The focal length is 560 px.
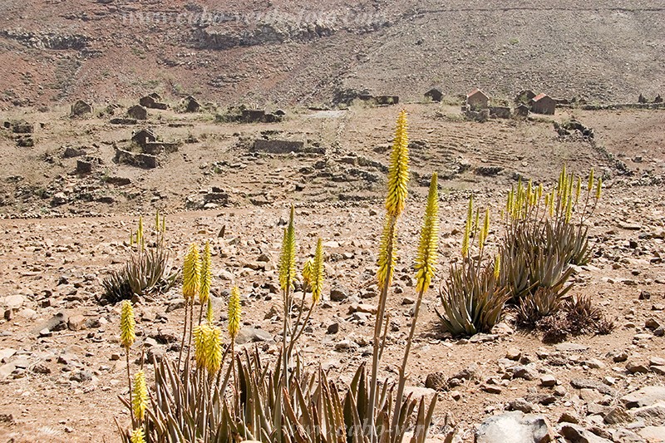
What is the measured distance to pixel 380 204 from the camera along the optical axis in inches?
598

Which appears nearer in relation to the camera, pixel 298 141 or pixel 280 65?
pixel 298 141

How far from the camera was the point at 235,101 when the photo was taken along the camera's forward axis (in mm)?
42688

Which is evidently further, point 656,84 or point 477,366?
point 656,84

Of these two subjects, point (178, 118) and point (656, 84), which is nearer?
point (178, 118)

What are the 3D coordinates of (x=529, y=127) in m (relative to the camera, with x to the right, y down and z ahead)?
(8.15, -3.88, 23.03)

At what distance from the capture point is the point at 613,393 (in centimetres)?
393

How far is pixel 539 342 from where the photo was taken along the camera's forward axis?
5.21 metres

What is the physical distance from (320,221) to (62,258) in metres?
5.58

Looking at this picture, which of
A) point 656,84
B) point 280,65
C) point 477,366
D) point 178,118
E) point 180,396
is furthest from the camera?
point 280,65

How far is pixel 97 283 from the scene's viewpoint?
26.9ft

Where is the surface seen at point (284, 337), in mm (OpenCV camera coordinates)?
(-221, 533, 2574)

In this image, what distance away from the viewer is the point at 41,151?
66.4ft

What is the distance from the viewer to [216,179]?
17.9 m

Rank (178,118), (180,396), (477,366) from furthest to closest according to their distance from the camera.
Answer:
1. (178,118)
2. (477,366)
3. (180,396)

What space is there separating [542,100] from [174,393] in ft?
88.5

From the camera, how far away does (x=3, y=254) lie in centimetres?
1012

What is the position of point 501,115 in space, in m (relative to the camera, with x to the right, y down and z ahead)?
(7.53, -4.70, 24.83)

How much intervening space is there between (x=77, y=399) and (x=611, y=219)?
982 cm

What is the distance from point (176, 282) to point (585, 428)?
20.0 ft

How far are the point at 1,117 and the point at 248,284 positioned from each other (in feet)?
80.6

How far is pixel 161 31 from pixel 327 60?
17.4 meters

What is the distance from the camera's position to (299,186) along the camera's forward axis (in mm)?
17031
